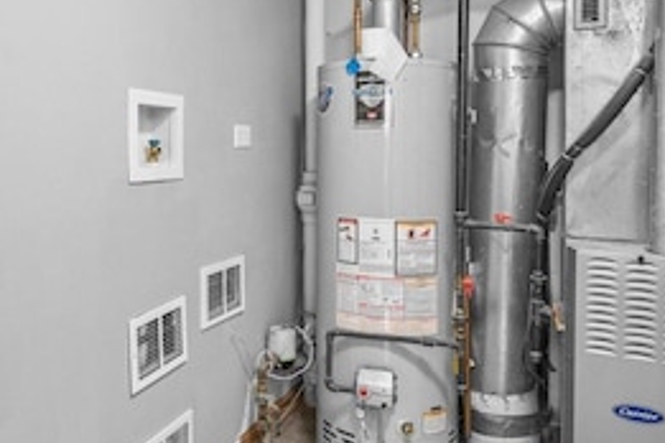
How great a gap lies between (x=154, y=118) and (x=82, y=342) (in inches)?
30.6

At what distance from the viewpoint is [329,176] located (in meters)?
2.71

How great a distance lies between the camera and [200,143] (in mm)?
2341

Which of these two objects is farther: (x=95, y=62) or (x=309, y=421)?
(x=309, y=421)

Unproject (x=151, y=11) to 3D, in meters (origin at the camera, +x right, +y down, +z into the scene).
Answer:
(-0.59, -0.68, 1.98)

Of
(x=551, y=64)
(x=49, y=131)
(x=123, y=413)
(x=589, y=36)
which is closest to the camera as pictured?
(x=49, y=131)

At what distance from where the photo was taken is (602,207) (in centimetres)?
259

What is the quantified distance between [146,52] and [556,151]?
1.96m

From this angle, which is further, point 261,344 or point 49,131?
point 261,344

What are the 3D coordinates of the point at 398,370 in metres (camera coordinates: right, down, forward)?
(0.22, 0.56, 2.67)

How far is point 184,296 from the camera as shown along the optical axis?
228cm

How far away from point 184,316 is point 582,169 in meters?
1.53

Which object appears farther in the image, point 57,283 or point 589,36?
point 589,36

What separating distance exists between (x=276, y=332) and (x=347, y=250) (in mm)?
568

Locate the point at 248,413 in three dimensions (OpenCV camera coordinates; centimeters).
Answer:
(-39, 80, 285)

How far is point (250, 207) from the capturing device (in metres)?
2.82

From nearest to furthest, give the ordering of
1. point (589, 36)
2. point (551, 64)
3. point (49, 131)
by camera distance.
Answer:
point (49, 131)
point (589, 36)
point (551, 64)

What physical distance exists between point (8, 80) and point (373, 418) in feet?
6.24

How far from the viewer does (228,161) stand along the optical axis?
258 centimetres

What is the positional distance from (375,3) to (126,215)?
5.10 feet

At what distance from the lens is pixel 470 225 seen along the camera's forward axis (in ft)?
9.33

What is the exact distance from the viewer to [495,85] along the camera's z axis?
290cm

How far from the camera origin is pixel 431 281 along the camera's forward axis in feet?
8.72
